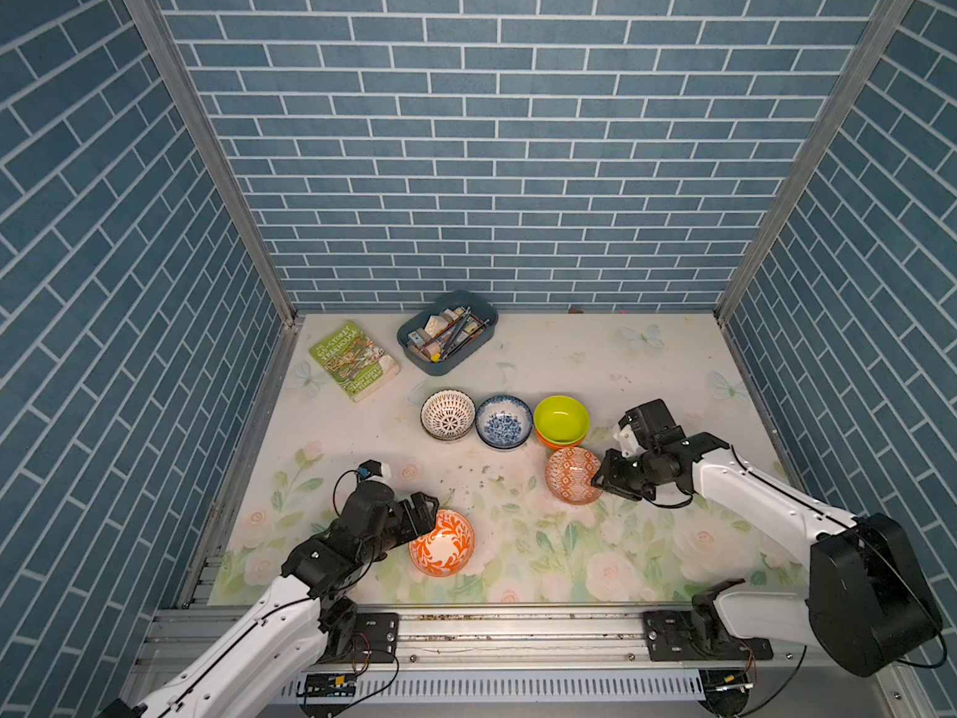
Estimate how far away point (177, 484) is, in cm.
83.0
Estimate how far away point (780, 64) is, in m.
0.815
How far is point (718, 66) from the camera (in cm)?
81.1
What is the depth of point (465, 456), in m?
0.963
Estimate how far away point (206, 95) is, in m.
0.845
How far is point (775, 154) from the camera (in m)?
0.938
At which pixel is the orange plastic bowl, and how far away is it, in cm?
(549, 443), 91.5 cm
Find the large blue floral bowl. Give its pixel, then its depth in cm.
(503, 422), 98.7 cm
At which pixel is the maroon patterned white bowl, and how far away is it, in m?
(446, 414), 0.995 m
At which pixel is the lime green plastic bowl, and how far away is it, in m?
(561, 420), 0.985 m
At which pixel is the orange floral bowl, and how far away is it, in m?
(445, 551), 0.828 m
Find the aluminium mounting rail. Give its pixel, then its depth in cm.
(432, 640), 76.3 cm
